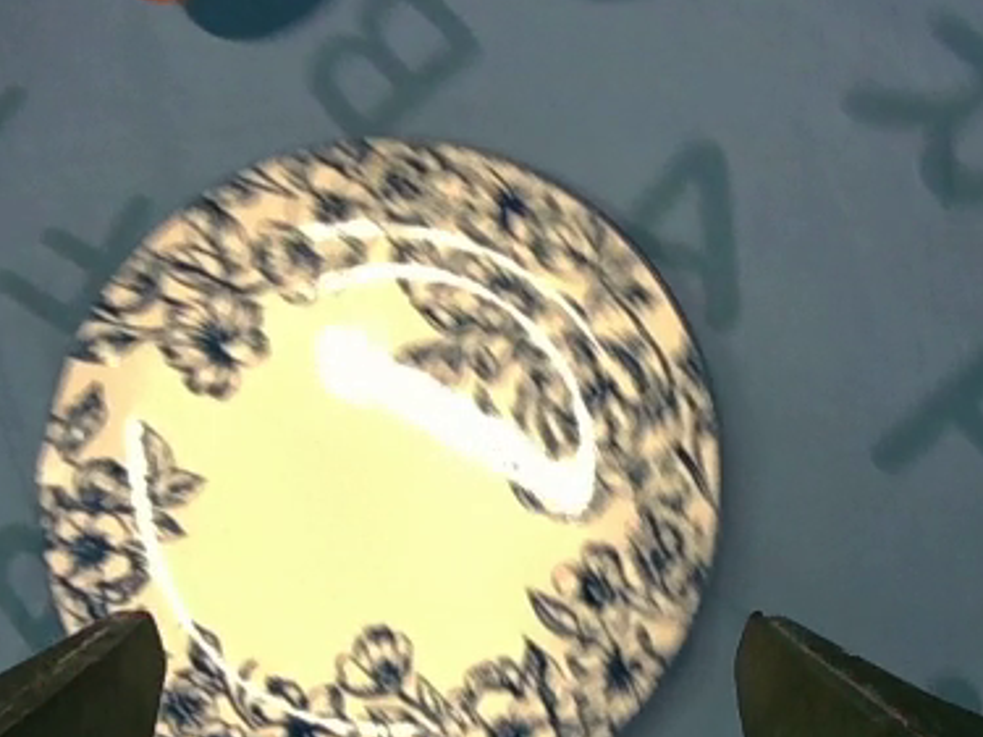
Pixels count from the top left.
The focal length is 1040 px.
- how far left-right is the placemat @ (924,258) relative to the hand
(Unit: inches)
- Right 6 inches
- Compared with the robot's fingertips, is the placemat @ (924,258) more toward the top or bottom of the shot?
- Top
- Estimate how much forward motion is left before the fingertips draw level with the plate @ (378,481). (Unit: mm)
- 137 millimeters
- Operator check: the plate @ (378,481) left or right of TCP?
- Left
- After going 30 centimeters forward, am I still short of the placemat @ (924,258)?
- No
